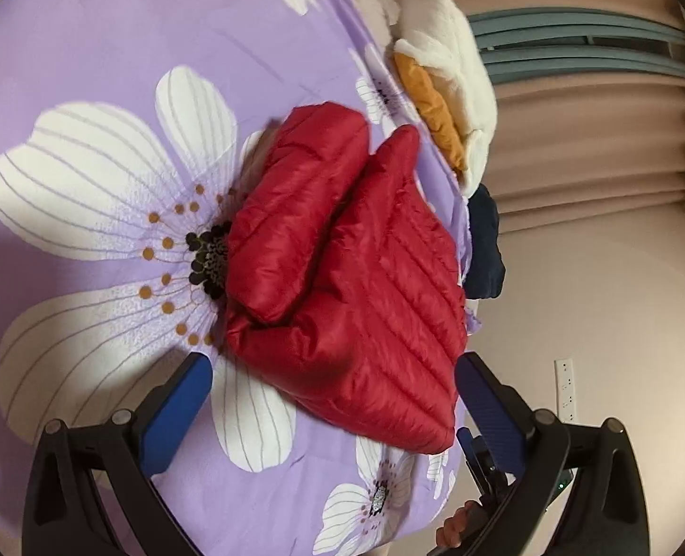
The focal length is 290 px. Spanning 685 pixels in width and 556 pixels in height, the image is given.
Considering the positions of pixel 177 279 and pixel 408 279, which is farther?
pixel 408 279

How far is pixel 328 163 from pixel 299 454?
193 mm

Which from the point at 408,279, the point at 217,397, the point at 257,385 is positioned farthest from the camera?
the point at 408,279

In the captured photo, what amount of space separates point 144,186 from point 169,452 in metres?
0.116

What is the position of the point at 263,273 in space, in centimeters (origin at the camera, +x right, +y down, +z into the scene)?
(-3.4, -0.2, 12.4)

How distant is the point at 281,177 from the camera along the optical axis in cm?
14.3

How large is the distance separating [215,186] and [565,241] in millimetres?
1830

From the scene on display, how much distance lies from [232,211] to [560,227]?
1904 mm

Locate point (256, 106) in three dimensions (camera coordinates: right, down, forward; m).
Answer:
(-0.066, -0.131, 0.187)

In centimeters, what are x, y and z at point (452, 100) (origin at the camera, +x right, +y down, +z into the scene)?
(23.9, -37.9, 50.6)

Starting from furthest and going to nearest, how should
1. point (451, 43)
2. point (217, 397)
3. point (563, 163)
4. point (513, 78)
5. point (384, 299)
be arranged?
point (563, 163) → point (513, 78) → point (451, 43) → point (384, 299) → point (217, 397)

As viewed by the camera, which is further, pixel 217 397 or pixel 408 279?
pixel 408 279

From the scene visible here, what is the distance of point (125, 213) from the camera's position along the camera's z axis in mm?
102

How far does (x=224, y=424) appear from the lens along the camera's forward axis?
0.437 ft

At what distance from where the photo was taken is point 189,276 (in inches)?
5.18

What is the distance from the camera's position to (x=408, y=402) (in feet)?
0.659

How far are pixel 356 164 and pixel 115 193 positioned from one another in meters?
0.146

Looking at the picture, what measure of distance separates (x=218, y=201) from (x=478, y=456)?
31.3cm

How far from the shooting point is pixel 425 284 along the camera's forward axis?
0.238 m

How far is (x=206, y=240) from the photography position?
5.63 inches

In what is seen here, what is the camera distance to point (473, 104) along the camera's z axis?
51.1 centimetres

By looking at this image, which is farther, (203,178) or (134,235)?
(203,178)

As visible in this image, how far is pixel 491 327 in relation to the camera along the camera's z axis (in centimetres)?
130.8
